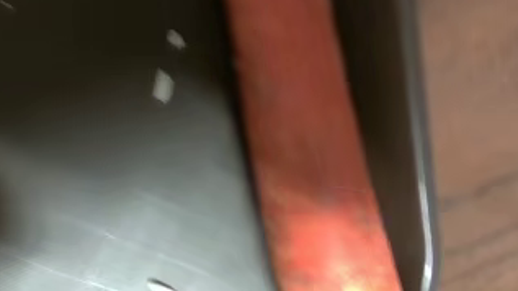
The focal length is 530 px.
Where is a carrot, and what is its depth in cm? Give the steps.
Pixel: (324, 232)
Opposite edges: (249, 148), (354, 122)
Apparent size = √((354 − 249)² + (148 − 122)²) = 108 px
Physical size ≈ 2.3 cm
Distance from the camera = focal length × physical size ÷ apparent size = 530 × 2.3 ÷ 108 = 11.3 cm
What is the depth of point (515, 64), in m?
0.16
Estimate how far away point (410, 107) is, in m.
0.13
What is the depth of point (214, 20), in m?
0.12
